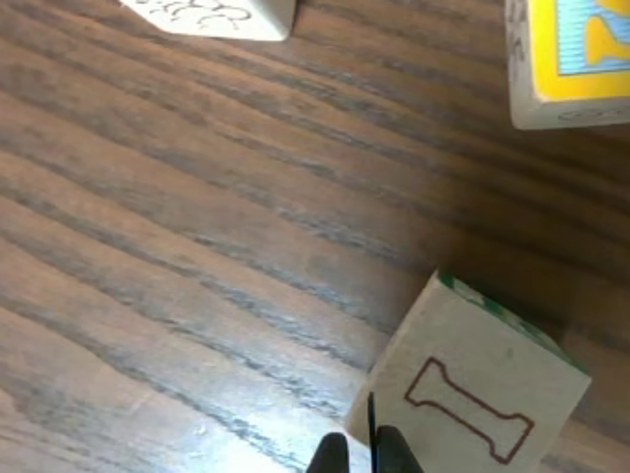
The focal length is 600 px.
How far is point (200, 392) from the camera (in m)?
0.14
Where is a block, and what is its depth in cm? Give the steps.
Position in the image: (475, 383)
Edges: (386, 347), (546, 450)
Span in the image = √((546 − 386)² + (450 − 347)²) = 190 px
Real span ≈ 3.1 cm
Distance from the camera = focal length × real span ÷ span in the image = 600 × 3.1 ÷ 190 = 9.8 cm
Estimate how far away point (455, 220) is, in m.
0.12
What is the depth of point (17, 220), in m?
0.14
